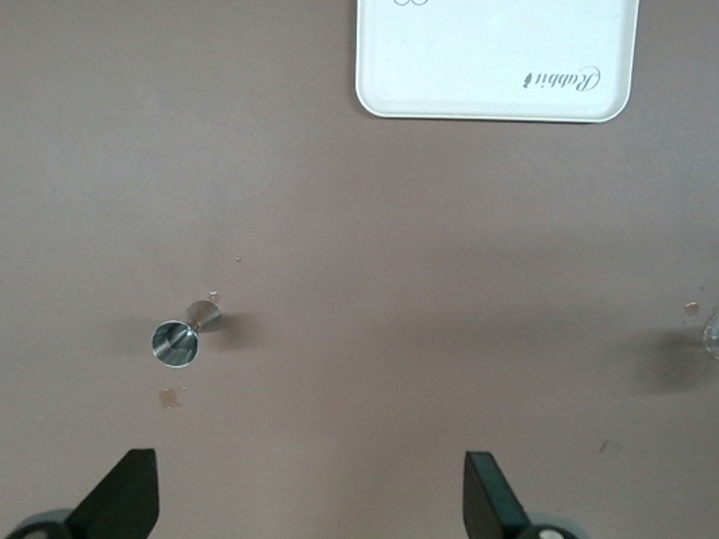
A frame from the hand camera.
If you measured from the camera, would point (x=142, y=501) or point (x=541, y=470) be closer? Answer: point (x=142, y=501)
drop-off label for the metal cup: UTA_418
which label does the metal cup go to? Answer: The metal cup goes to UTA_418.
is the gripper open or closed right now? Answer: open
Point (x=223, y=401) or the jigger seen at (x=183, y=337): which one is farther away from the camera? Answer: point (x=223, y=401)
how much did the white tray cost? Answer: Can't tell the tray's price from the photo.
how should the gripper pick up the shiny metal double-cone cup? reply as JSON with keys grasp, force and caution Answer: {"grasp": "close the fingers around the narrow waist", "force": "gentle but firm", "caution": "keep it upright in case there is liquid inside, and watch for slipping on wet metal"}
